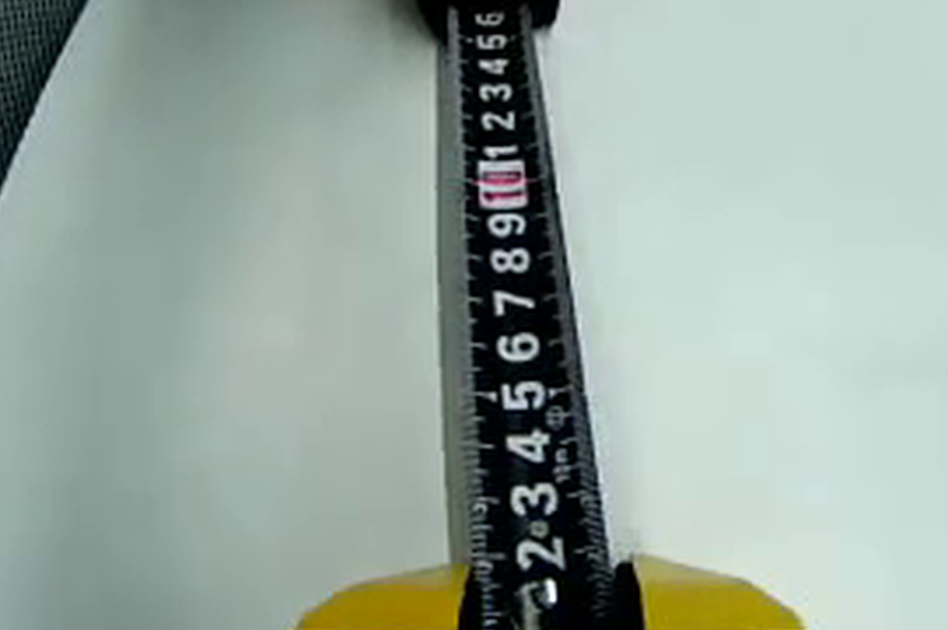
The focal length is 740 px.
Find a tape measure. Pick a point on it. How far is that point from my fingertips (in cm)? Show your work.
Where the fingertips would meet: pixel (550, 556), depth ≈ 12.5 cm
Tape measure: pixel (526, 428), depth ≈ 13.3 cm
Forward = object depth − fingertip depth = 13.3 − 12.5 = 0.8 cm
Right of the fingertips ≈ -0.4 cm
Down from the fingertips ≈ -2.3 cm
Total distance = √(forward² + right² + down²) = √(0.8² + (-0.4)² + (-2.3)²) = 2.5 cm
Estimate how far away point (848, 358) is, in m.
0.15
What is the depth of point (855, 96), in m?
0.19
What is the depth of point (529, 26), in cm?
19.4
